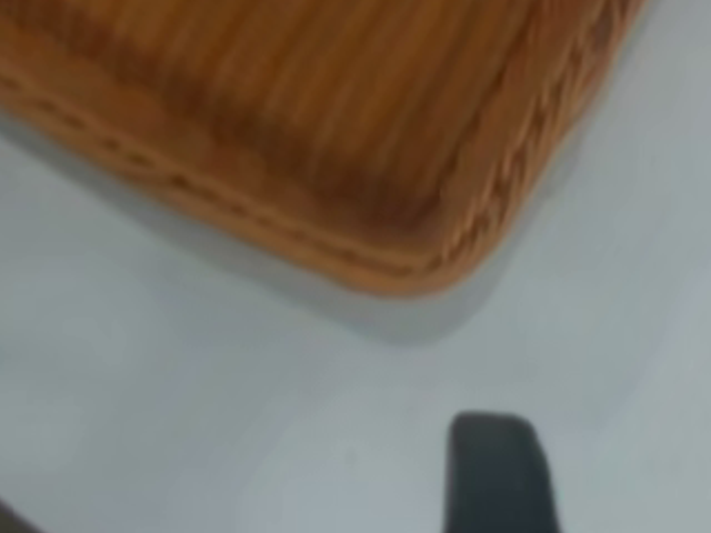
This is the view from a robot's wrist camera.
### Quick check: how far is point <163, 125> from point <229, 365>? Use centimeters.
9.6 centimeters.

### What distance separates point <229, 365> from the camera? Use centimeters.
52.1 centimeters.

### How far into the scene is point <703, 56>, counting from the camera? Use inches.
21.3 inches.

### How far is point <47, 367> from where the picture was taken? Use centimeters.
52.2 centimeters.

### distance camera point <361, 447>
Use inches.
20.2 inches.

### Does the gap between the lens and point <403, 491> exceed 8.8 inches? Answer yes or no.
Yes.

